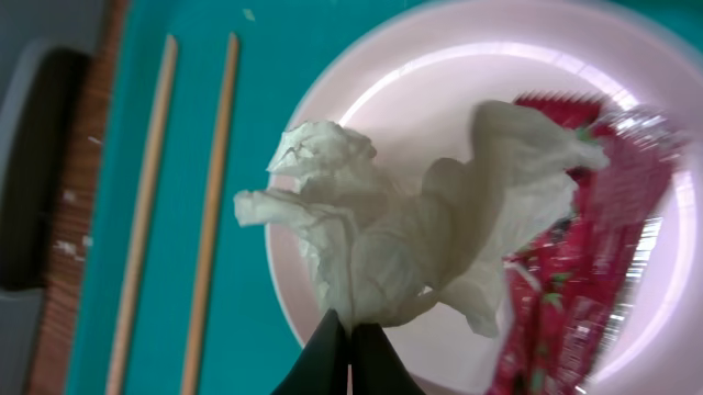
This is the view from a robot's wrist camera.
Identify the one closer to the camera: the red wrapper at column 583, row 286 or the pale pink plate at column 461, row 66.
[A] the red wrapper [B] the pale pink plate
[A] the red wrapper
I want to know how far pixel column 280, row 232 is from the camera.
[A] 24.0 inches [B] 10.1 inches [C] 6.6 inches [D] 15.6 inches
[C] 6.6 inches
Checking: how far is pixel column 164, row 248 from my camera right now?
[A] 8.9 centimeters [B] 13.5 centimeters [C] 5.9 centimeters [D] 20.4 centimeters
[D] 20.4 centimeters
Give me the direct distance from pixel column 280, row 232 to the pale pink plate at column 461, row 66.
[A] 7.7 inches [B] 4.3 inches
[B] 4.3 inches
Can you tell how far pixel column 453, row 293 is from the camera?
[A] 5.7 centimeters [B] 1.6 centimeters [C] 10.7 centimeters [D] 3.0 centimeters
[C] 10.7 centimeters
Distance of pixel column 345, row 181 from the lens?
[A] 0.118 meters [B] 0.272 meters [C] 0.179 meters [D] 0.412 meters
[A] 0.118 meters
